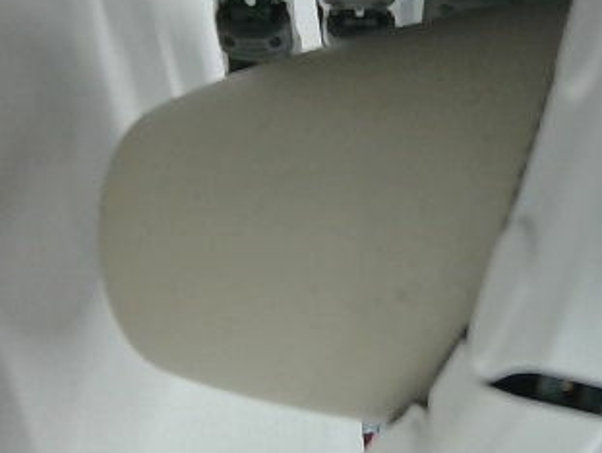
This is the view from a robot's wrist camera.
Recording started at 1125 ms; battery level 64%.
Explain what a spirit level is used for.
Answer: A spirit level is used to check whether a surface is horizontal or vertical.
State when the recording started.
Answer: The recording started at 1125 ms.
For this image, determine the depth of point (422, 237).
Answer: 10.9 centimeters.
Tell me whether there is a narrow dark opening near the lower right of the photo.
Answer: Yes, there is a narrow dark opening near the lower right.
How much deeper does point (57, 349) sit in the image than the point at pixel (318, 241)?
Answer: Point (57, 349) is farther by 7.5 centimeters.
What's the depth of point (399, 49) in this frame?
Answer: It's about 11.9 centimeters away.
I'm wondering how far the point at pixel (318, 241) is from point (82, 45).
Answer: About 11.2 centimeters, straight-line.
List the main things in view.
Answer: smooth beige rounded object, white surfaces, dark grey jointed parts
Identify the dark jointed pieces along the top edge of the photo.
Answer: They look like mechanical parts, probably belonging to the robot or gripper.
